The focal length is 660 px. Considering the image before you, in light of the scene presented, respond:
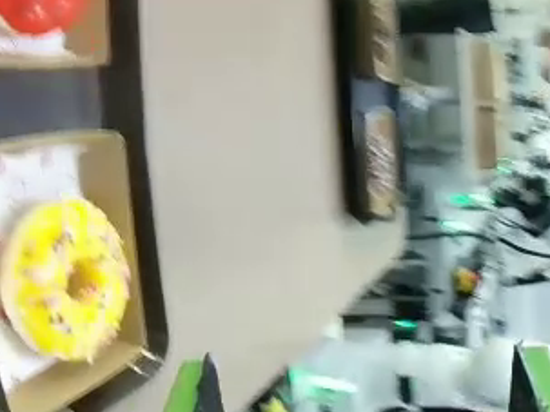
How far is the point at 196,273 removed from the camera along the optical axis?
22.72 inches

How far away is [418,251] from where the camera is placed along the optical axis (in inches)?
101.78

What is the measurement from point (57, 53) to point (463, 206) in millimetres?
2564

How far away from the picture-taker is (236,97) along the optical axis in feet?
2.167

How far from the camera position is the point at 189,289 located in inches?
22.18

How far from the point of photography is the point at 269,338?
707mm

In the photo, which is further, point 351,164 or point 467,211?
point 467,211

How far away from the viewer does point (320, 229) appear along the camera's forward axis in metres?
0.859

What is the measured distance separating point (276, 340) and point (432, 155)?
205.0cm

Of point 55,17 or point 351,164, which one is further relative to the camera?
point 351,164

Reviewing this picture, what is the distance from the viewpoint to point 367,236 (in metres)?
1.042

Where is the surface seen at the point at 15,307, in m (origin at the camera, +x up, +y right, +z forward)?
(-0.056, -0.142, 0.338)

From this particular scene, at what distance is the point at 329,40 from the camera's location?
90.1cm

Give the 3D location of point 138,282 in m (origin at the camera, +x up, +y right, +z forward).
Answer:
(-0.050, -0.091, 0.430)

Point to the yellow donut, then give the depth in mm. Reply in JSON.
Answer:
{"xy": [66, 278], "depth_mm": 367}

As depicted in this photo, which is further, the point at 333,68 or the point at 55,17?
the point at 333,68

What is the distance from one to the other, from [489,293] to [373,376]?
197.9cm

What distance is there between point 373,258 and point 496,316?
207.9cm
